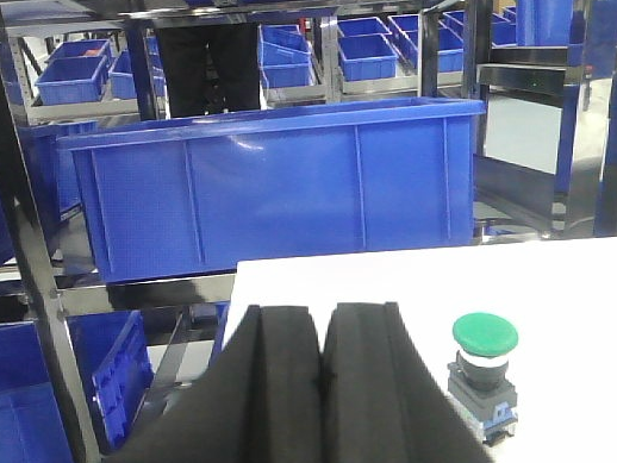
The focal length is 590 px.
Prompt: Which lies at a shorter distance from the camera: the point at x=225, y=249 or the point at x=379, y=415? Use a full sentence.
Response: Measured from the camera, the closer of the point at x=225, y=249 and the point at x=379, y=415 is the point at x=379, y=415.

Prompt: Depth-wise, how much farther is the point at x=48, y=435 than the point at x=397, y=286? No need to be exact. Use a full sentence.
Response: Behind the point at x=397, y=286, at a greater camera distance, sits the point at x=48, y=435, by 442 millimetres.

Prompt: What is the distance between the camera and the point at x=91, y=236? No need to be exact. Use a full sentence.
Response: Relative to the camera, the point at x=91, y=236 sits at a depth of 669 millimetres.

